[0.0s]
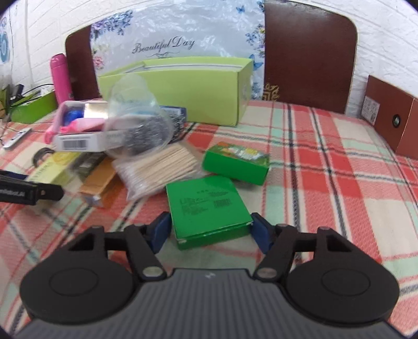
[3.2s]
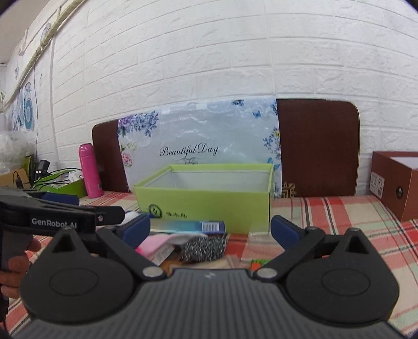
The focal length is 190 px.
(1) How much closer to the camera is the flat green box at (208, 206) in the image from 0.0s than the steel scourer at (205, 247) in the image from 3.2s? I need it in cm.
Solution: 12.2
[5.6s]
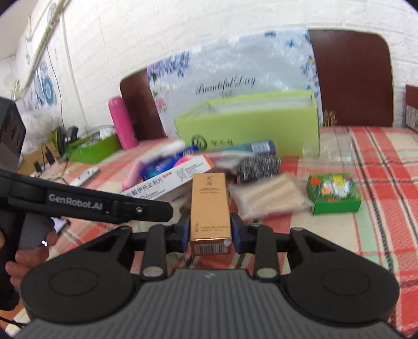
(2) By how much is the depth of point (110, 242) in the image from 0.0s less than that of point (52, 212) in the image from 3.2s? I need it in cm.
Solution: 3.3
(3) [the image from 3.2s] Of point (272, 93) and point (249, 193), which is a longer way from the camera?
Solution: point (272, 93)
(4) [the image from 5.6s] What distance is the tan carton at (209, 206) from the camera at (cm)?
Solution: 13.5
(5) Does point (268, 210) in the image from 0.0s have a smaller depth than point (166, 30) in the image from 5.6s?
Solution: yes
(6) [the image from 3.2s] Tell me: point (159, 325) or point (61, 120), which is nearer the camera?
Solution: point (159, 325)
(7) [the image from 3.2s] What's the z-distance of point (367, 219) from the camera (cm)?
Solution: 28.3
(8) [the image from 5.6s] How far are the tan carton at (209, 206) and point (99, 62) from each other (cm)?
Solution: 82.4
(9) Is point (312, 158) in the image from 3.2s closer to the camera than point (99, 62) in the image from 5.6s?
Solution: yes
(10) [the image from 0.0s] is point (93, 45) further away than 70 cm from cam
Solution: no
